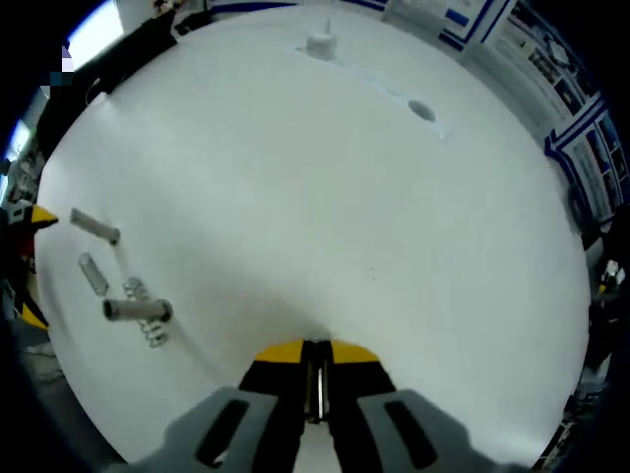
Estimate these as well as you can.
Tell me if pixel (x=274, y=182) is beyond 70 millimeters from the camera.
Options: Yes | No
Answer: Yes
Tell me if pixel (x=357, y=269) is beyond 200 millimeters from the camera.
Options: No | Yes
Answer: No
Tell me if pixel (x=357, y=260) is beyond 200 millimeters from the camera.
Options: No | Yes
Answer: No
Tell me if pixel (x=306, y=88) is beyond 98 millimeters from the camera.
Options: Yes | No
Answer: Yes
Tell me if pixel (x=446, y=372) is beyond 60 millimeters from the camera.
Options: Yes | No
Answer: Yes
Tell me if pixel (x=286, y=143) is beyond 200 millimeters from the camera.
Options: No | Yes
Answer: No
